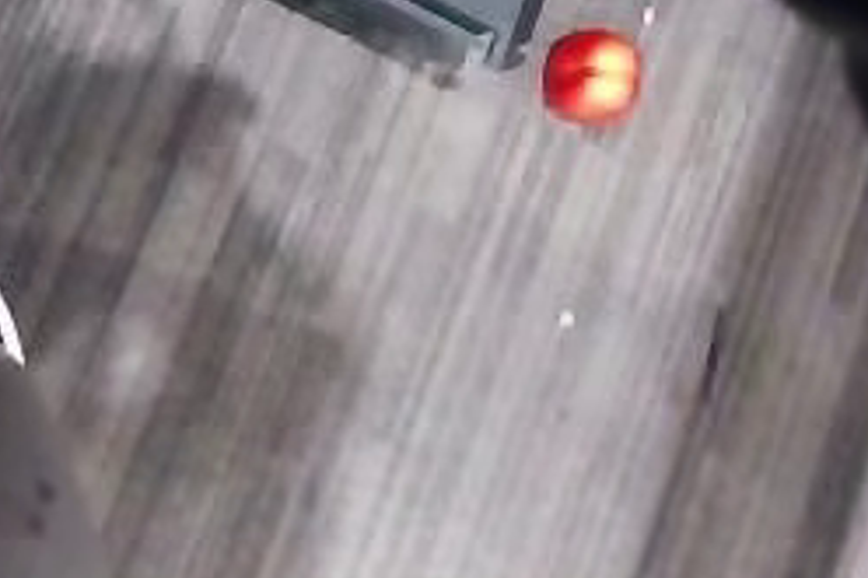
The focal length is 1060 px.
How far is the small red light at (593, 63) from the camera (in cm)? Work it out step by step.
True size ≈ 6.2 cm
Edge pixels: (593, 29), (593, 127)
Apparent size = 127 − 29 = 98 px
Depth = focal length × true size / apparent size = 1060 × 6.2 / 98 = 67.1 cm
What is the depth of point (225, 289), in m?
0.632
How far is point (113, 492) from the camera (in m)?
0.607
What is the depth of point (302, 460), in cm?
64.7
